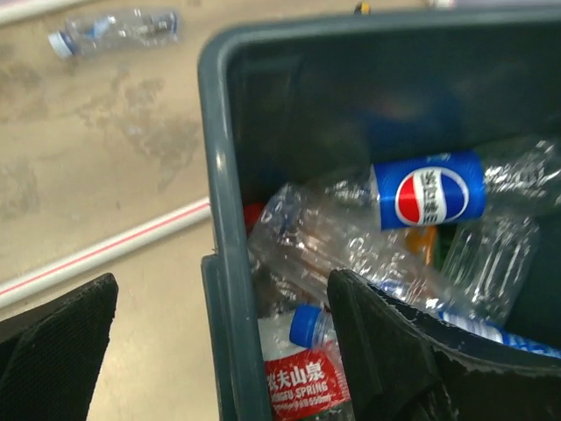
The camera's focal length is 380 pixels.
Q: how far forward along the approach axis is the cap at column 307, row 315 relative to the finger tips
A: Along the gripper's pointing direction, the cap at column 307, row 315 lies ahead of the fingertips by 5 centimetres.
Q: Tell me whether the bin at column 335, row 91 is left or right of the end effector.
A: Relative to the gripper, the bin is on the right.
Q: Please estimate how far the bin lies ahead of the gripper tips along its pointing axis.
A: The remaining forward travel before the fingers are even with the bin is 11 centimetres.
